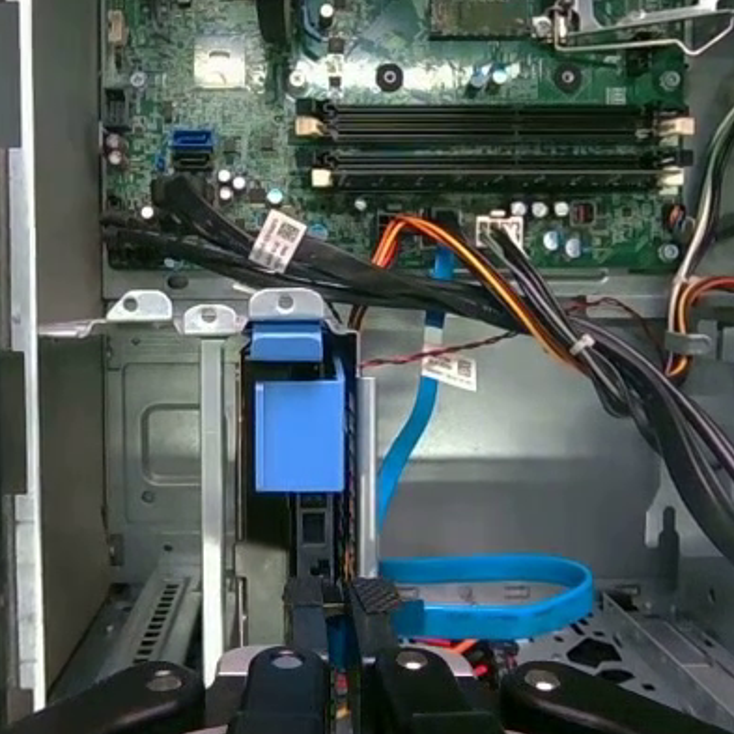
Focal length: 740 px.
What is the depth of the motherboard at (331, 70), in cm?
31.5
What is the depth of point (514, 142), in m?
0.308
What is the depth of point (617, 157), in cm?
30.4
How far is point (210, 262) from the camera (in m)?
0.262
